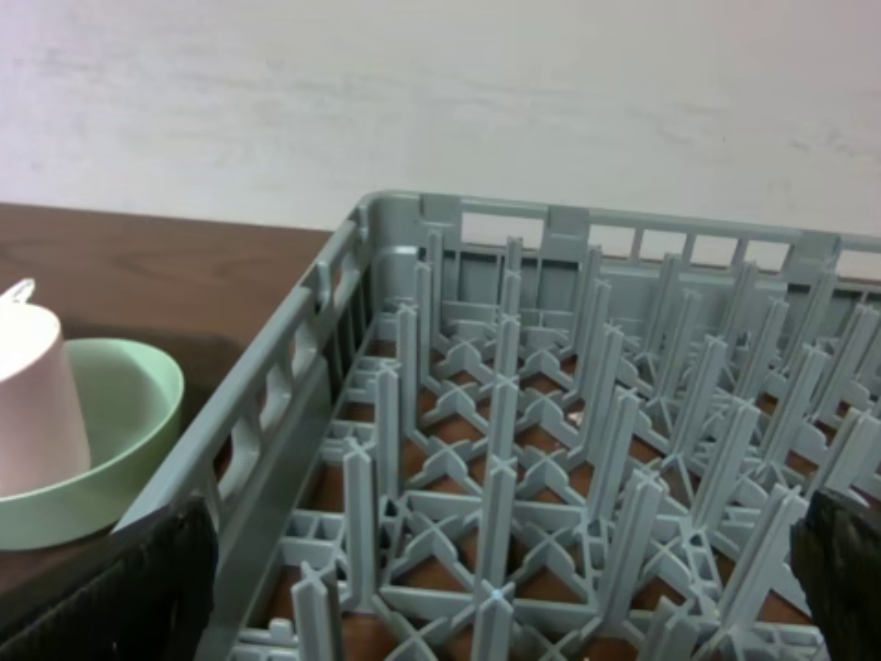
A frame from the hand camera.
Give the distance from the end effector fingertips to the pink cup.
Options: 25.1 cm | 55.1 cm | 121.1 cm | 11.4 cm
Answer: 25.1 cm
